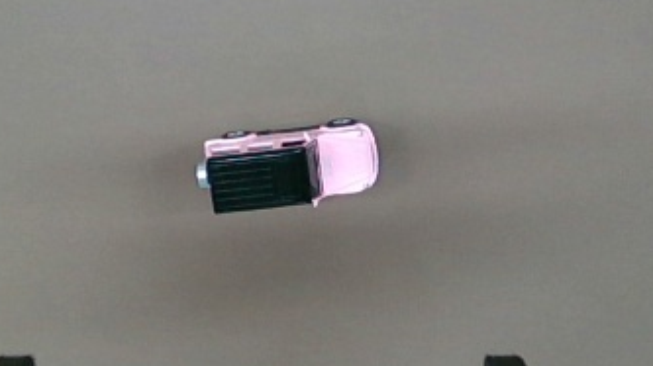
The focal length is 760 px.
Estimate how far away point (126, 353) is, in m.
0.610
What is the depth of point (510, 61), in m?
0.565
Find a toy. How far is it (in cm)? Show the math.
Pixel: (267, 169)
Edge pixels: (196, 177), (377, 155)
Apparent span = √((377 − 196)² + (177 − 155)²) = 182 px
Real span ≈ 13.1 cm
Depth = focal length × real span ÷ apparent span = 760 × 13.1 ÷ 182 = 54.7 cm
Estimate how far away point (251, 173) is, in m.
0.531
